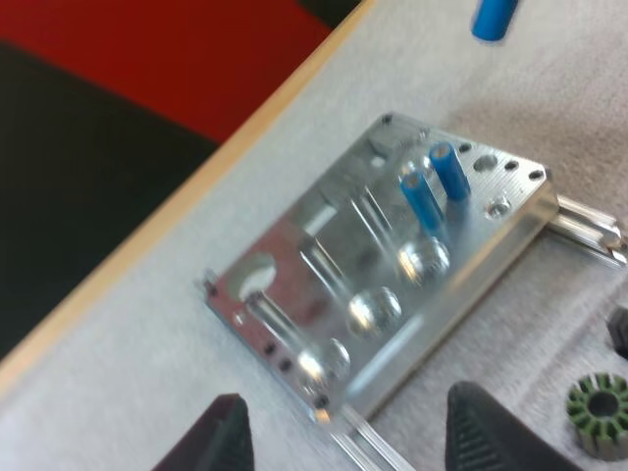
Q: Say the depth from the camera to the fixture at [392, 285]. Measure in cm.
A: Looks like 41.8cm.
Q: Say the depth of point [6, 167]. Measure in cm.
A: Looks like 84.6cm.
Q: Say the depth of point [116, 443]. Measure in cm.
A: Looks like 50.9cm.
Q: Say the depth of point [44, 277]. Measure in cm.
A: Looks like 93.8cm.
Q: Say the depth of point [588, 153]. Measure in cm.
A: Looks like 47.9cm.
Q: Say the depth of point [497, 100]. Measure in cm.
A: Looks like 56.0cm.
